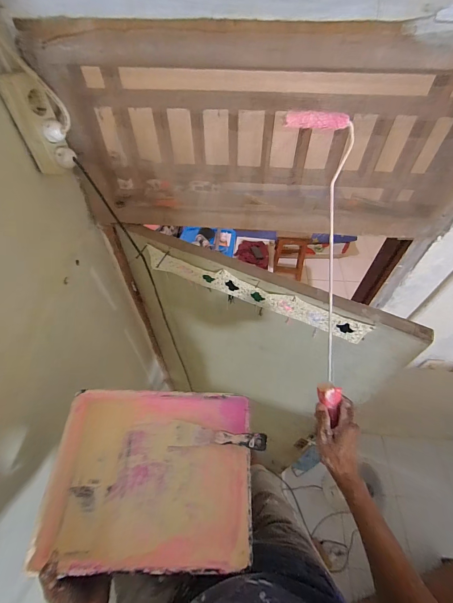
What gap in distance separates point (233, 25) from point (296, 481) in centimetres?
249.1

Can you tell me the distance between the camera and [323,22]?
44.6 centimetres

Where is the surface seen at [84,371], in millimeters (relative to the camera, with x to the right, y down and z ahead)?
(-443, 220, 892)

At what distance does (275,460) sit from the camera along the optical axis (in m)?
2.15

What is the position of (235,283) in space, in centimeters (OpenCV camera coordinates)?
(2.2, -4.4, 71.6)

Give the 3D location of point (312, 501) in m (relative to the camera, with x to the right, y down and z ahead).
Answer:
(0.611, 1.413, 2.018)

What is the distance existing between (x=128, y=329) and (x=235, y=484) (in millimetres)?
746

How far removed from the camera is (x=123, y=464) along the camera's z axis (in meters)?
0.56

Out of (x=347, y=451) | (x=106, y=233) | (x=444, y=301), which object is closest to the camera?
(x=347, y=451)

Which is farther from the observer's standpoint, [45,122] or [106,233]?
[106,233]

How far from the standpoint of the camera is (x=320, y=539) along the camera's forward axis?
190.5 cm

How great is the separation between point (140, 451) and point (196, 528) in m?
0.17

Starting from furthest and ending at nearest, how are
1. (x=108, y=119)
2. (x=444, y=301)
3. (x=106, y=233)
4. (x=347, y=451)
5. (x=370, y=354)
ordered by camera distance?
(x=444, y=301)
(x=106, y=233)
(x=370, y=354)
(x=108, y=119)
(x=347, y=451)

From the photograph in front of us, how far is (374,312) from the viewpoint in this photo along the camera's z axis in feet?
1.99

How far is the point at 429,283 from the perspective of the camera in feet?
2.91

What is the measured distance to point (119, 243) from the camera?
0.85 meters

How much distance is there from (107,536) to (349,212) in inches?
35.61

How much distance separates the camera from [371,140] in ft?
2.13

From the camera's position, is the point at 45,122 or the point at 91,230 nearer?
the point at 45,122

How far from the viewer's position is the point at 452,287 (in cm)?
111.0

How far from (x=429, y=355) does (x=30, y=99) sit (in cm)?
166.5

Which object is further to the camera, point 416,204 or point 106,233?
point 106,233

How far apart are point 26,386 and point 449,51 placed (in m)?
1.01
